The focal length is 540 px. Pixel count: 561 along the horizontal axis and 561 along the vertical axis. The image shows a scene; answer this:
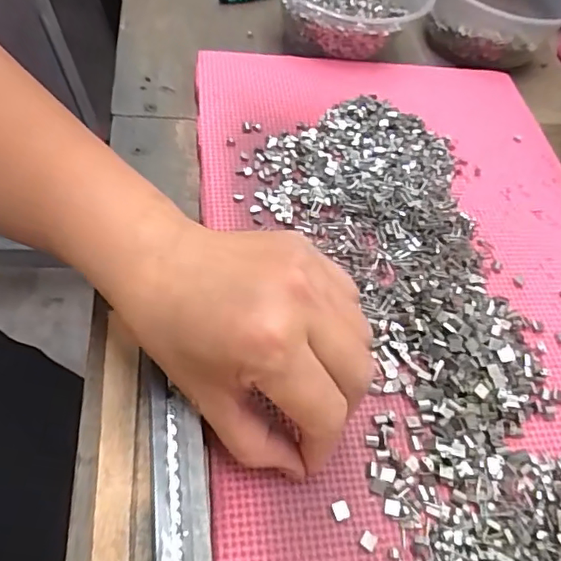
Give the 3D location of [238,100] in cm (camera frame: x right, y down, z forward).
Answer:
(-3.0, -13.0, 37.6)

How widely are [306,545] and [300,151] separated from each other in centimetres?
23.2

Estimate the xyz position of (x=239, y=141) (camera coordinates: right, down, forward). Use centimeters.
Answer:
(-2.8, -9.5, 35.7)

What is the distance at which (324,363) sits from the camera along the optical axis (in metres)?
0.204

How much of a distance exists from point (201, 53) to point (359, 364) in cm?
29.3

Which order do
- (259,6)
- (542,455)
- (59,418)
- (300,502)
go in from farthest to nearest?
(259,6), (59,418), (542,455), (300,502)

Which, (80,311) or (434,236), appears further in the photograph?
(80,311)

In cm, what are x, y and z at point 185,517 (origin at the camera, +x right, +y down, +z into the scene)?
(-3.8, 9.3, 21.8)

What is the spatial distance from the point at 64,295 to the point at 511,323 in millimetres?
950

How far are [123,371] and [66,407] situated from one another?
160 mm

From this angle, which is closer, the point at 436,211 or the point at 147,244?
the point at 147,244

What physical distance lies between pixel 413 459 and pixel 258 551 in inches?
3.22

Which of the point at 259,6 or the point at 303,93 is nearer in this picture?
the point at 303,93

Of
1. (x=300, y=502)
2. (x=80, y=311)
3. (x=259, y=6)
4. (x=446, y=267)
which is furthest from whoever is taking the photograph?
(x=80, y=311)

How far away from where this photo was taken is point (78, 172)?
241 millimetres

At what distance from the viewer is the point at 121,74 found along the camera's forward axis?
39.4cm

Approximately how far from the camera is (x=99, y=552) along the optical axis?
23.3 cm

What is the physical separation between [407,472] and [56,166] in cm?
21.5

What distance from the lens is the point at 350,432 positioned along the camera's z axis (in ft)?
0.866

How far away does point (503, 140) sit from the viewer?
0.398m

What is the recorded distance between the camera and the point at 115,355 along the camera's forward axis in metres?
0.280

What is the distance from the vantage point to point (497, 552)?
0.782 ft

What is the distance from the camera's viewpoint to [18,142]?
9.88 inches
